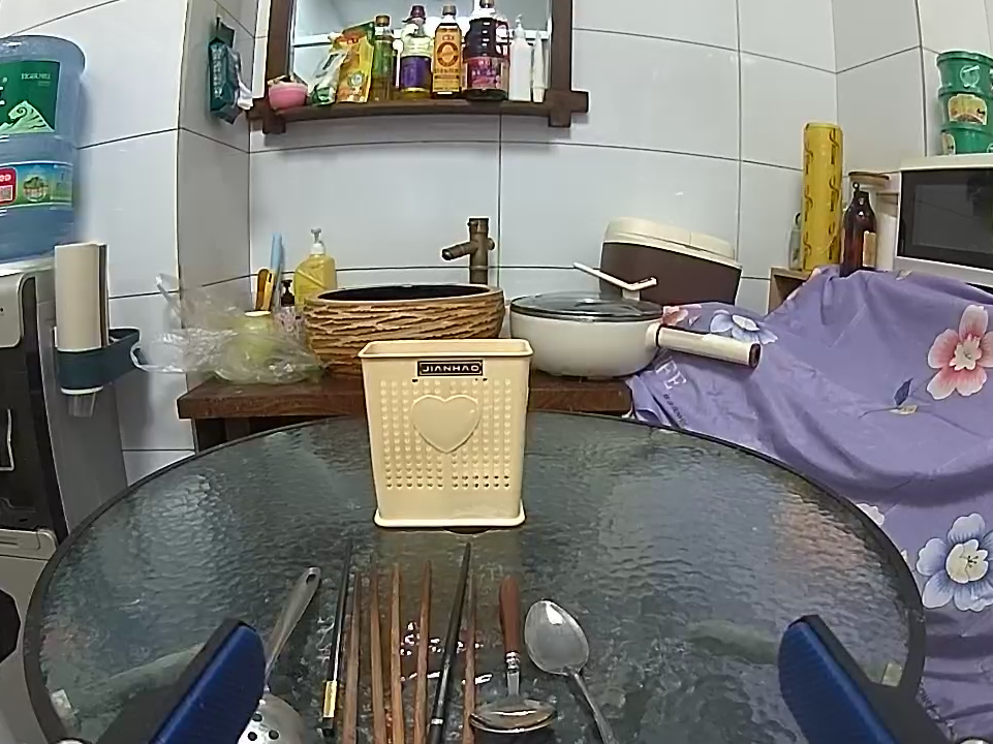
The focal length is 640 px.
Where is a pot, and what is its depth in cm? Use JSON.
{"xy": [580, 336], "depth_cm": 106.6}
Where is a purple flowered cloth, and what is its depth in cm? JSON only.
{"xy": [982, 425], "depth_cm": 72.9}
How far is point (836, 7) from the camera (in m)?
1.283
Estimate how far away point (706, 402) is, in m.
1.054
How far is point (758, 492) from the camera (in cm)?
65.3
